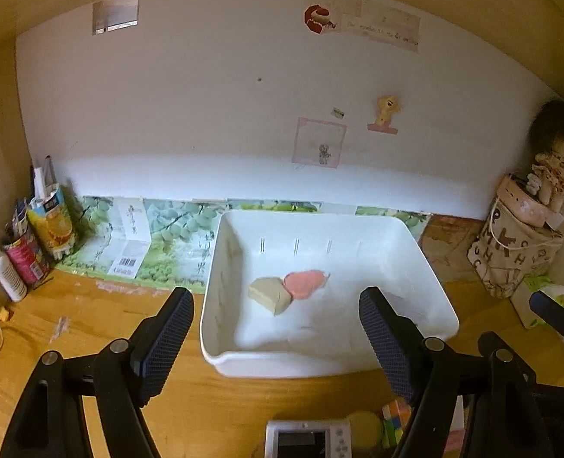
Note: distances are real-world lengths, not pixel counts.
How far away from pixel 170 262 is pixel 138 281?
0.065 metres

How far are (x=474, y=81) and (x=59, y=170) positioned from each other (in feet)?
2.433

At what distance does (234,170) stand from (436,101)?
0.334 m

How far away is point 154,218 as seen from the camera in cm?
43.2

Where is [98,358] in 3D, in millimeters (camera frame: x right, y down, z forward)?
(-57, 41, 62)

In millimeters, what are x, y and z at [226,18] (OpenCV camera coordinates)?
(-69, -267, 255)

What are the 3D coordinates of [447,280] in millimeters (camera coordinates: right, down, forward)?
(327, 103, 446)

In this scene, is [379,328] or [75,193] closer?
[379,328]

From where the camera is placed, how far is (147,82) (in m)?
0.297

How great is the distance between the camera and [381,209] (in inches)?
17.11

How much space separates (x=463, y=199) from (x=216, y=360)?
497 mm

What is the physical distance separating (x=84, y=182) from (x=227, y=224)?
285 millimetres

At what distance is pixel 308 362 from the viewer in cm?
25.3

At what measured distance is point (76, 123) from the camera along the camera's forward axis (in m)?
0.314

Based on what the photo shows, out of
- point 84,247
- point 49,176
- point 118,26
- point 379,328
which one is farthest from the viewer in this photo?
point 84,247

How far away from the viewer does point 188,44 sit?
0.272 meters

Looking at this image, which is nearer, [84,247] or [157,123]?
[157,123]

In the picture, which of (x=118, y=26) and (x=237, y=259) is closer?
(x=118, y=26)

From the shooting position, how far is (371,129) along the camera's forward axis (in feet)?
1.162

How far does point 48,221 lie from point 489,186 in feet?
2.730

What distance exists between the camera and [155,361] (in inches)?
2.82

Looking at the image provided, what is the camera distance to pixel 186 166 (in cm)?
37.9

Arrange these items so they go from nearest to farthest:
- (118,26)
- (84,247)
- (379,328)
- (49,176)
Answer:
(379,328) → (118,26) → (49,176) → (84,247)
